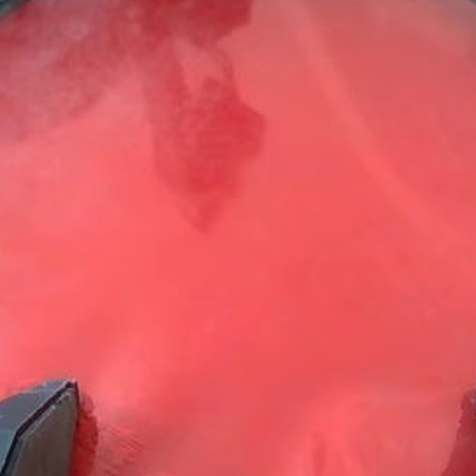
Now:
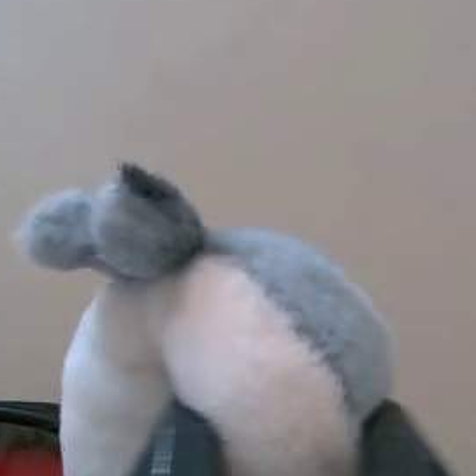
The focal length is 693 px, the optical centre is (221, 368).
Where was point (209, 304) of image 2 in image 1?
out of view
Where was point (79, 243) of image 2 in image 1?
out of view
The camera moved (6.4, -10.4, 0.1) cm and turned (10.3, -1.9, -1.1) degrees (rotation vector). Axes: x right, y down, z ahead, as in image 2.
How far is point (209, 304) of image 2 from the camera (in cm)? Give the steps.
Match in image 1: out of view, so can't triangulate
Depth ≈ 11.3 cm
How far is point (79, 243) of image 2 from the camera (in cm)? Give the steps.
Match in image 1: out of view, so can't triangulate
Depth ≈ 10.8 cm
